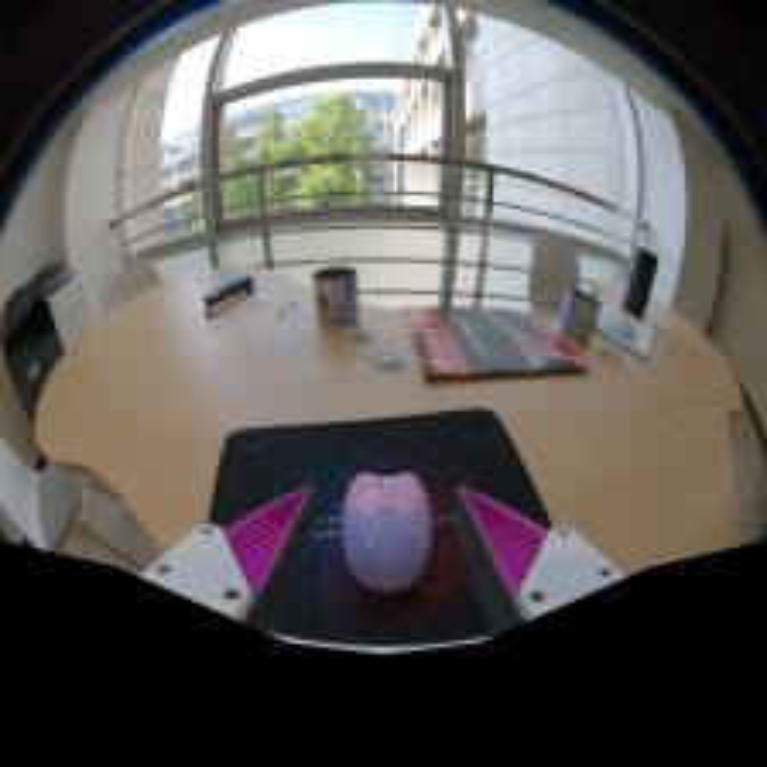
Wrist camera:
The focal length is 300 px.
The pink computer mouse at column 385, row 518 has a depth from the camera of 7.7 inches.
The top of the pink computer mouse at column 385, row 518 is 1.5 inches above the table.
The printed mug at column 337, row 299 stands 3.2 inches high.
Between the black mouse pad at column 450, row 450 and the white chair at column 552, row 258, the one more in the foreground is the black mouse pad.
